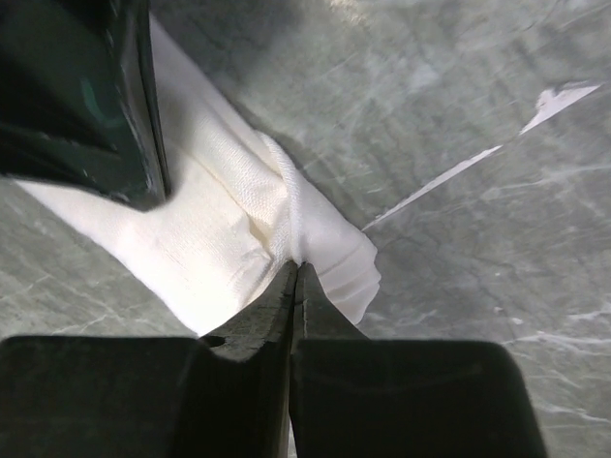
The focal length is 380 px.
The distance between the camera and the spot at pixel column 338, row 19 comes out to 13.2 cm.
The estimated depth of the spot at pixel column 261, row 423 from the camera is 6.1 cm.
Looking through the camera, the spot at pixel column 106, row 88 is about 9.8 cm away.
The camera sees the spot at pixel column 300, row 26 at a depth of 13.4 cm.
